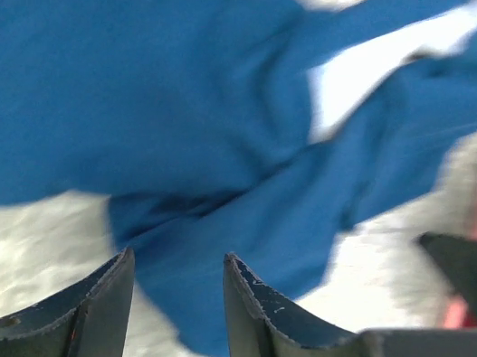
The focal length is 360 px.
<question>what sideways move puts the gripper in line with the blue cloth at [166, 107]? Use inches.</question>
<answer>0.4 in to the left</answer>
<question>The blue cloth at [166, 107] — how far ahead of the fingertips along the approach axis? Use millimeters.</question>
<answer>109 mm</answer>
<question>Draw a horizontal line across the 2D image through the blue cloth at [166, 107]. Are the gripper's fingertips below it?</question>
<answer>yes</answer>
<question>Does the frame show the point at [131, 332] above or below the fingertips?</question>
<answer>below</answer>
